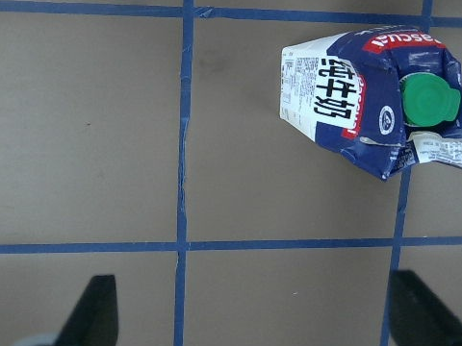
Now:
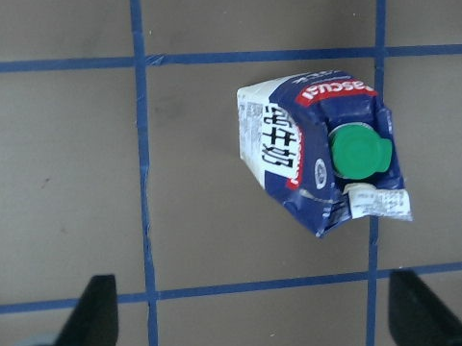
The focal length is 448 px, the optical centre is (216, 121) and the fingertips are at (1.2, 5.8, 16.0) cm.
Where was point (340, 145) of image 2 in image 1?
[410, 92]
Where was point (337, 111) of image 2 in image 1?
[407, 59]
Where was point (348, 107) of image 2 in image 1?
[418, 57]
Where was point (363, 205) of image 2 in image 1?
[429, 151]
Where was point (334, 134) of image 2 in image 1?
[404, 81]
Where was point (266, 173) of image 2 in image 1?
[318, 124]
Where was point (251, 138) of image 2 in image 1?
[300, 93]
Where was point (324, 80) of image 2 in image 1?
[392, 31]
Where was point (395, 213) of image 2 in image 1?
[460, 161]
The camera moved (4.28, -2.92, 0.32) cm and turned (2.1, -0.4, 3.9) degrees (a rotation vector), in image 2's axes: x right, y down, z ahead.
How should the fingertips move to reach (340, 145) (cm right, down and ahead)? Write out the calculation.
In image 1: (410, 92)
Lens distortion: small
With the camera's turn undone = (410, 92) rotated by (-2.1, 0.4, -3.9) degrees = (411, 95)
Parallax in x = 411 - 340 = 71 px
Pixels from centre = 411 - 216 = 195 px
Depth = (focal length * move right - pixels from centre * move ahead) / parallax = (448 * 4.28 - 195 * 0.32) / 71 = (1917.44 - 62.4) / 71 = 1855.04 / 71 = 26.1 cm
Right of the camera = (x - centre x) * depth / focal length = (340 - 216) * 26.1 / 448 = 7.2 cm
Down from the camera = (y - centre y) * depth / focal length = (145 - 121) * 26.1 / 448 = 1.4 cm
Offset = (right, down, depth) - fingertips = (7.2, 1.4, 26.1) - (1.2, 5.8, 16.0) = (6.0, -4.4, 10.1) cm
Would the fingertips close on that exact spot? no
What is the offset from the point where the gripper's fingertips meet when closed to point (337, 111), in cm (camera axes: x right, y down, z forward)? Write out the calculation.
In image 1: (407, 59)
Lens distortion: small
With the camera's turn undone = (407, 59) rotated by (-2.1, 0.4, -3.9) degrees = (406, 63)
Parallax in x = 406 - 337 = 69 px
Pixels from centre = 406 - 216 = 190 px
Depth = (focal length * move right - pixels from centre * move ahead) / parallax = (448 * 4.28 - 190 * 0.32) / 69 = (1917.44 - 60.8) / 69 = 1856.64 / 69 = 26.9 cm
Right of the camera = (x - centre x) * depth / focal length = (337 - 216) * 26.9 / 448 = 7.3 cm
Down from the camera = (y - centre y) * depth / focal length = (111 - 121) * 26.9 / 448 = -0.6 cm
Offset = (right, down, depth) - fingertips = (7.3, -0.6, 26.9) - (1.2, 5.8, 16.0) = (6.1, -6.4, 10.9) cm
Would the fingertips close on that exact spot? no
